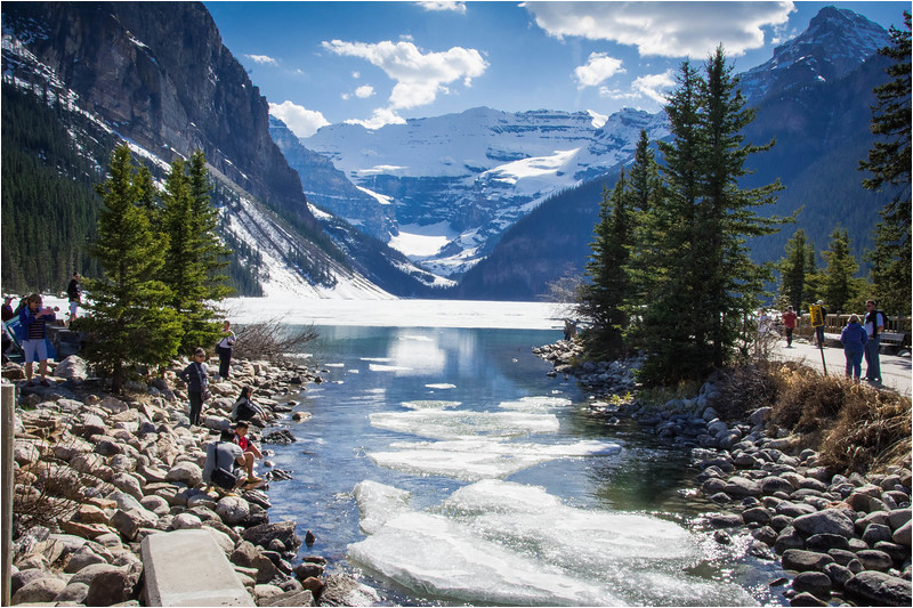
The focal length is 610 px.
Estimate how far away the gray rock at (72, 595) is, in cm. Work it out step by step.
Edges: (55, 597), (86, 597)
True span ≈ 34.7 cm
Apparent span = 86 - 55 = 31 px
Depth = focal length · true span / apparent span = 610 · 34.7 / 31 = 682.8 cm
